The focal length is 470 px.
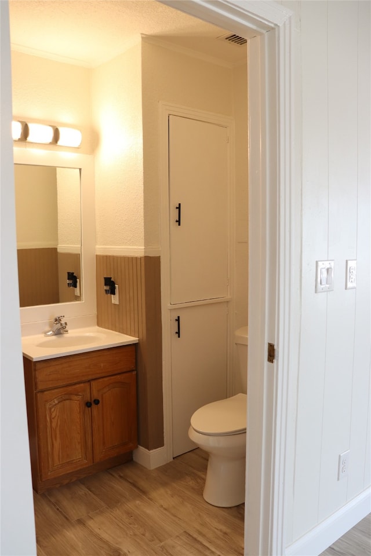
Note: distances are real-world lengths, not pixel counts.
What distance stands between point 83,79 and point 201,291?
5.16 feet

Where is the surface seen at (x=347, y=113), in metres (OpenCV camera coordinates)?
(0.69, -0.70, 1.99)

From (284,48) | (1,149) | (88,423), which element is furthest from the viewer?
(88,423)

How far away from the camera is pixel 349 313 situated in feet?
6.82

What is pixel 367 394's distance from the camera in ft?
7.38

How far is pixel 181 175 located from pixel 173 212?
24 centimetres

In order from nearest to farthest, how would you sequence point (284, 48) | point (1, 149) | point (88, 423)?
point (1, 149), point (284, 48), point (88, 423)

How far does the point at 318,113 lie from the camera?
72.8 inches

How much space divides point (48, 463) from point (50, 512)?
0.24 metres

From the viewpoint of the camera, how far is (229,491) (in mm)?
2453

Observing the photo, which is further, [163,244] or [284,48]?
[163,244]

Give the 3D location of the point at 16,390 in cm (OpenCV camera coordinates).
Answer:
(-39, 26, 109)

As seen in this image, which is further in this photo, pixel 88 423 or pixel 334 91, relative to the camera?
pixel 88 423

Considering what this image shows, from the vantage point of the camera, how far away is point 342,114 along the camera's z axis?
196cm

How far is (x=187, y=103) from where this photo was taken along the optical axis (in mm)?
2924

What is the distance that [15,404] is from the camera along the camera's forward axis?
1083mm

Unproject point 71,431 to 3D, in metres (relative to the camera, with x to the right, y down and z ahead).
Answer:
(-0.64, 0.85, 2.61)

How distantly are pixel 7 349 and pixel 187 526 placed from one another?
5.40 feet

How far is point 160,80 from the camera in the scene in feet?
9.07

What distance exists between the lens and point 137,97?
2.72 metres

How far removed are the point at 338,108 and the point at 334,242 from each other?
0.56m

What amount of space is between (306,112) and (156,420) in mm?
1955
